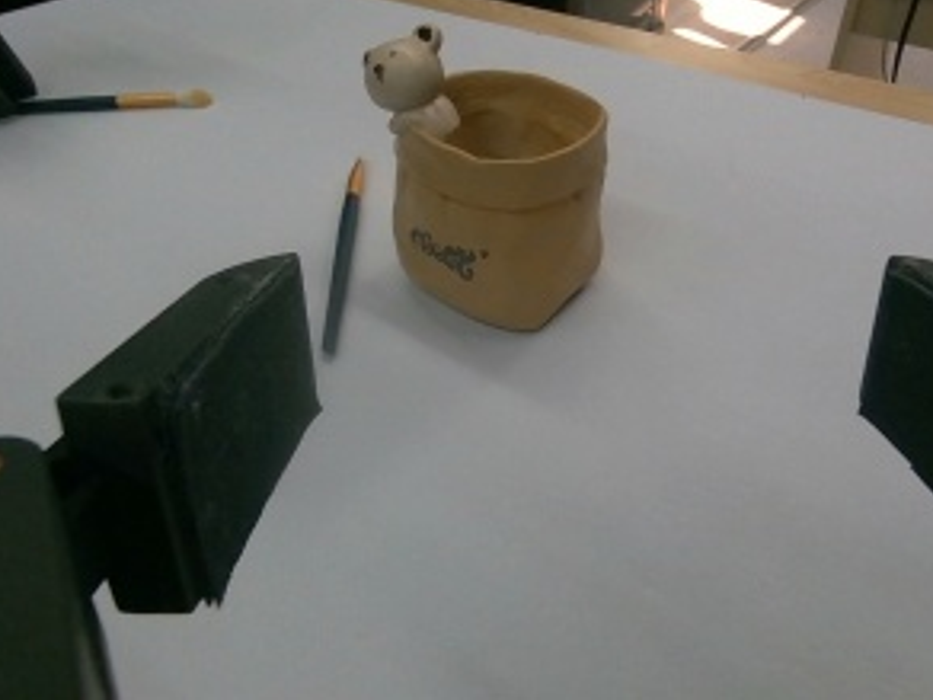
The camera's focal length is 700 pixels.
Tell me if the cup at (506,222) would slide into a 5 centimeters opening without touching the sides. Return a boolean. Answer: False
